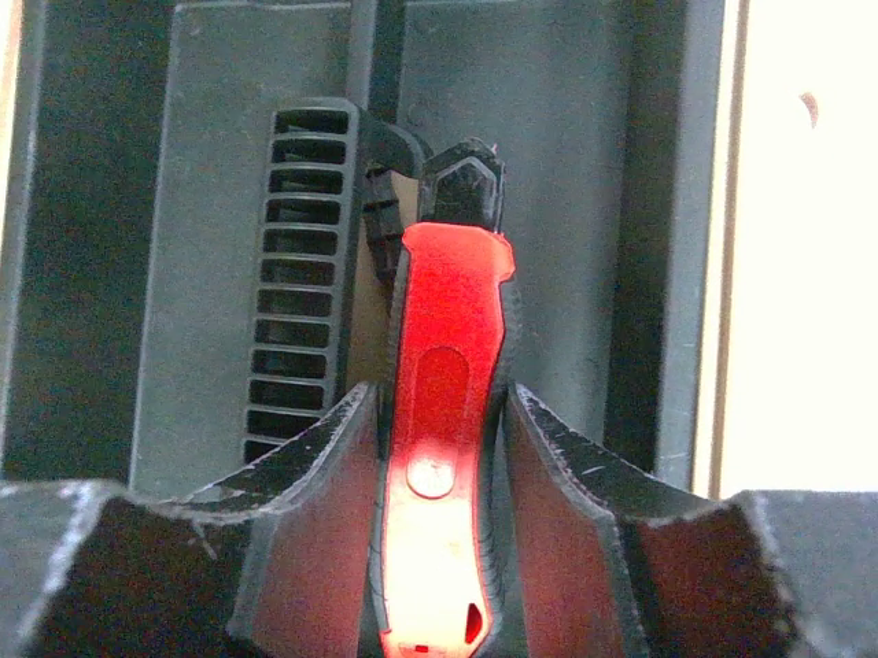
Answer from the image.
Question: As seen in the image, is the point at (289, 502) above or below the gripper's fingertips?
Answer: In the image, the point at (289, 502) is below the gripper's fingertips.

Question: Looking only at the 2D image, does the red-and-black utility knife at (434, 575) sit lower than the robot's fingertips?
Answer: Yes.

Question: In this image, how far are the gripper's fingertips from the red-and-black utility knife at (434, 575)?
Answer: About 0.047 metres straight-line.

